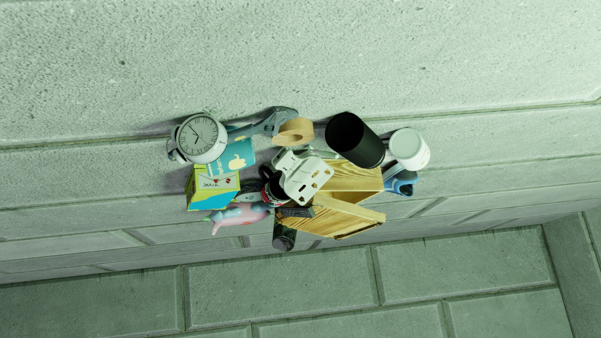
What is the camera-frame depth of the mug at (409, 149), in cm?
105.3
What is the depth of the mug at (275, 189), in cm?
116.3
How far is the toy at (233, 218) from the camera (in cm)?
143.8
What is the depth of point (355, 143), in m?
0.93
